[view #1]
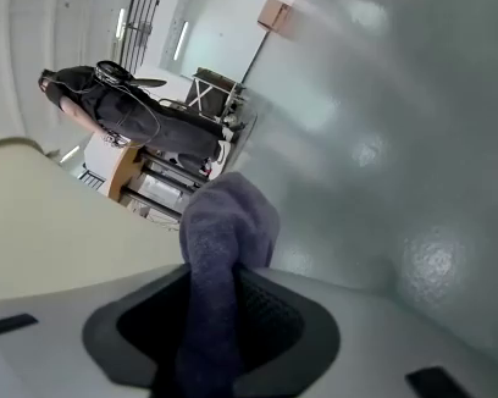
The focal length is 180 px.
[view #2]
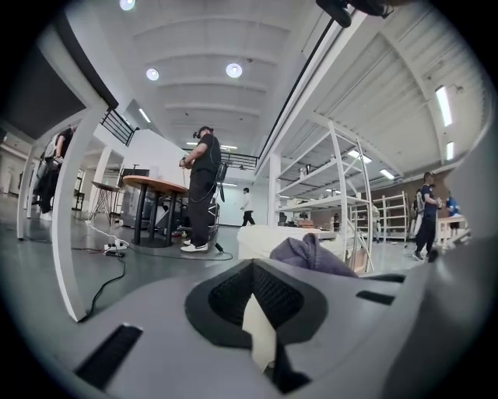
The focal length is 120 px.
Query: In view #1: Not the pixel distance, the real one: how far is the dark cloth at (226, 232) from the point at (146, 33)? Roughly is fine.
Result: 579 centimetres
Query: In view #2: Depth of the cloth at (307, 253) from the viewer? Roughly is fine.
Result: 12 centimetres
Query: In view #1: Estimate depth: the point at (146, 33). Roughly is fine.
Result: 310 centimetres
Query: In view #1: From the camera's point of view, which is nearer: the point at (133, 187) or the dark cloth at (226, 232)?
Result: The dark cloth at (226, 232)
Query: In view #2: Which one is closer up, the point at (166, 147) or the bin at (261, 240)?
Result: The bin at (261, 240)
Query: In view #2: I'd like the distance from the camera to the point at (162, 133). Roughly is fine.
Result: 556 centimetres
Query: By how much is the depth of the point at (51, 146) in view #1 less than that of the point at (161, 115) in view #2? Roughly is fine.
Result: 81 centimetres
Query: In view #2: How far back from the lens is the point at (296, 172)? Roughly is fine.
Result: 249 centimetres
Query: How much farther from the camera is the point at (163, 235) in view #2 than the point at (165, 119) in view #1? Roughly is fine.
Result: 73 centimetres
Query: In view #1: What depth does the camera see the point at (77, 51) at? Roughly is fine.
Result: 313 centimetres
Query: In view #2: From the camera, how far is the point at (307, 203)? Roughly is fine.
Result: 164 centimetres
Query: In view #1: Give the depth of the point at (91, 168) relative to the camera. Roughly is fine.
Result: 438 centimetres
